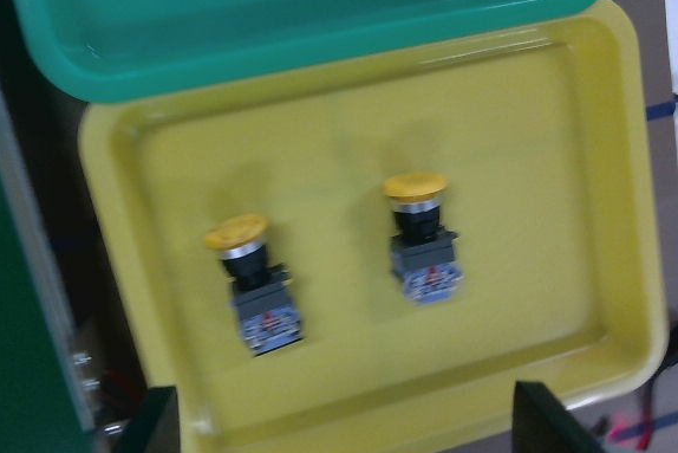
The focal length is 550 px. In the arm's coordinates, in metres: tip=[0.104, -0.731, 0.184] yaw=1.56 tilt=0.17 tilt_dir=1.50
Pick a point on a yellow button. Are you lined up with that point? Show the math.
Yellow button: at (241, 230)
Where the gripper would land: (278, 272)
Offset right in the picture ≈ -0.021 m
Offset up in the picture ≈ 0.027 m
Picture right, in the arm's axes = (cos(yaw), sin(yaw)) = (cos(1.56), sin(1.56)) = (0.011, 1.000)
Picture up, in the arm's axes = (-sin(yaw), cos(yaw)) = (-1.000, 0.011)
Move = offset right × picture right + offset up × picture up = -0.021 × (0.011, 1.000) + 0.027 × (-1.000, 0.011) = (-0.027, -0.021) m
New position = tip + move = (0.104, -0.731) + (-0.027, -0.021) = (0.077, -0.752) m
Distance to move = √((-0.027)² + (-0.021)²) = 0.034 m
Lined up (within 0.02 m)? 0.034 ≥ 0.02, so no
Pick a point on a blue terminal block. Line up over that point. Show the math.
Blue terminal block: at (269, 321)
Where the gripper would land: (278, 272)
Offset right in the picture ≈ -0.007 m
Offset up in the picture ≈ -0.027 m
Picture right, in the arm's axes = (cos(yaw), sin(yaw)) = (cos(1.56), sin(1.56)) = (0.011, 1.000)
Picture up, in the arm's axes = (-sin(yaw), cos(yaw)) = (-1.000, 0.011)
Move = offset right × picture right + offset up × picture up = -0.007 × (0.011, 1.000) + (-0.027) × (-1.000, 0.011) = (0.027, -0.007) m
New position = tip + move = (0.104, -0.731) + (0.027, -0.007) = (0.131, -0.738) m
Distance to move = √(0.027² + (-0.007)²) = 0.028 m
Lined up to begin with (within 0.02 m)? 0.028 ≥ 0.02, so no
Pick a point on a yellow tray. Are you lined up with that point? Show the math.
Yellow tray: at (527, 114)
Where the gripper would land: (278, 272)
Offset right in the picture ≈ 0.161 m
Offset up in the picture ≈ 0.090 m
Picture right, in the arm's axes = (cos(yaw), sin(yaw)) = (cos(1.56), sin(1.56)) = (0.011, 1.000)
Picture up, in the arm's axes = (-sin(yaw), cos(yaw)) = (-1.000, 0.011)
Move = offset right × picture right + offset up × picture up = 0.161 × (0.011, 1.000) + 0.090 × (-1.000, 0.011) = (-0.088, 0.162) m
New position = tip + move = (0.104, -0.731) + (-0.088, 0.162) = (0.016, -0.569) m
Distance to move = √((-0.088)² + 0.162²) = 0.184 m
Lined up (within 0.02 m)? 0.184 ≥ 0.02, so no
